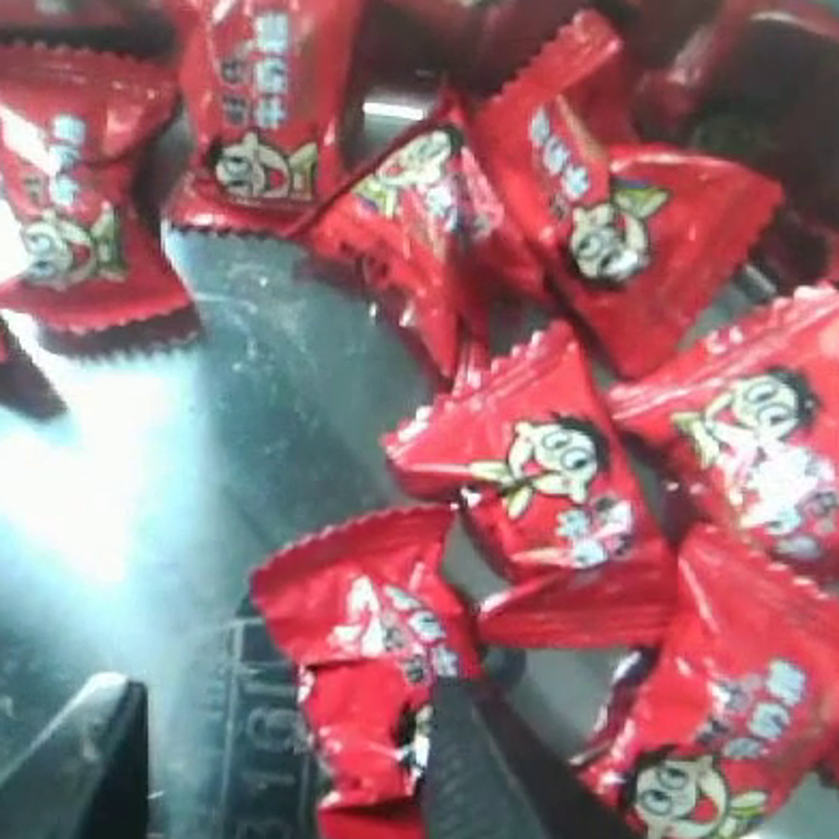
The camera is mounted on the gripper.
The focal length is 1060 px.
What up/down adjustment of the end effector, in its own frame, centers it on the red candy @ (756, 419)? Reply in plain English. Should be 3.2 centimeters up.
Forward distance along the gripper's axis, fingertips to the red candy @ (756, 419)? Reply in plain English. Roughly 2.2 centimeters.
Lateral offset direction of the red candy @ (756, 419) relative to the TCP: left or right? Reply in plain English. My answer: right.
